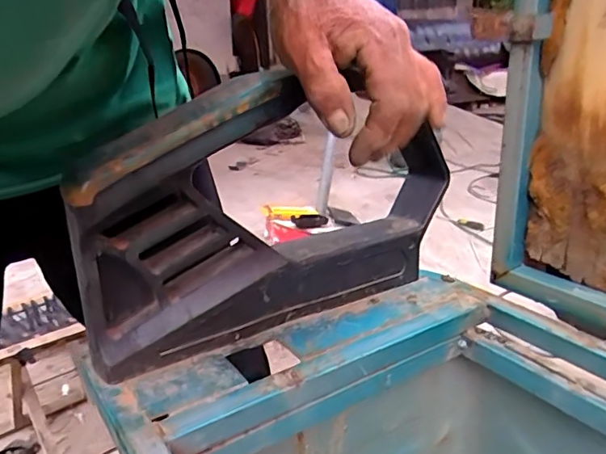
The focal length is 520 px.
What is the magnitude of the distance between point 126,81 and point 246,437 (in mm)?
344

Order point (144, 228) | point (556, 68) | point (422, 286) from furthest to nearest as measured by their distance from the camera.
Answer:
point (422, 286), point (556, 68), point (144, 228)

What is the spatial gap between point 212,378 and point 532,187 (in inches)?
11.92

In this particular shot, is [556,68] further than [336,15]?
Yes

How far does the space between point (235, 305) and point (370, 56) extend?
0.198 metres

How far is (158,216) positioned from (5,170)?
0.578 ft

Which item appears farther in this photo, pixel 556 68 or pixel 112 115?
pixel 112 115

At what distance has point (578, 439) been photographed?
402mm

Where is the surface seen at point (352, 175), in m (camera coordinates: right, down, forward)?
(0.245, -0.253, 2.581)

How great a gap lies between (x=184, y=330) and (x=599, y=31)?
369mm

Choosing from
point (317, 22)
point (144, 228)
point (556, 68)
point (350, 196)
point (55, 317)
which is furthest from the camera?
point (350, 196)

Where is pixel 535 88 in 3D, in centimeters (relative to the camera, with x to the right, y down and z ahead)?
(18.5, -11.1, 41.8)

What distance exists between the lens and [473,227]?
7.072 feet

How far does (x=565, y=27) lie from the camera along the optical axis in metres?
0.395

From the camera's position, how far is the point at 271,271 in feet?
1.308

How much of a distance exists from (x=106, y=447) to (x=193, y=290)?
976mm

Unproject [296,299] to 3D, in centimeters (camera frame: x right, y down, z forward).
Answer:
(-0.5, 5.9, 42.4)

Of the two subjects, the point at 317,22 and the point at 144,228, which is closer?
the point at 317,22

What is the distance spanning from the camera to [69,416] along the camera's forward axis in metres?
1.228

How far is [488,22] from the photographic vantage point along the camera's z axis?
40.5 centimetres

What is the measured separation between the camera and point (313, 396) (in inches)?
14.15

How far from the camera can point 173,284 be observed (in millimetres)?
381

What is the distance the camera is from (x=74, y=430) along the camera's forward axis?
1.201 meters
